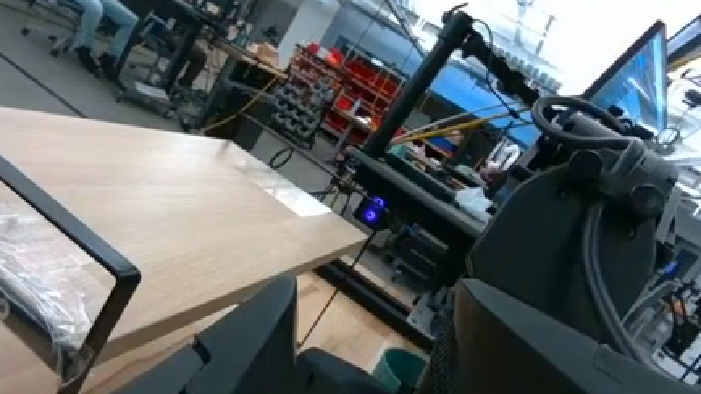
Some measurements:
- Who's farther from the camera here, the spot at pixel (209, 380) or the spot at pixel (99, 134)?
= spot at pixel (99, 134)
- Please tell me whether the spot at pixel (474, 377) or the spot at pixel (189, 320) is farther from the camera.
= spot at pixel (189, 320)
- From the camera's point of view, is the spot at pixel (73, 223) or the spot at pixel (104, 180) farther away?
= spot at pixel (104, 180)
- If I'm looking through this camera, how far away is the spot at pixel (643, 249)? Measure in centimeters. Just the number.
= 18.1
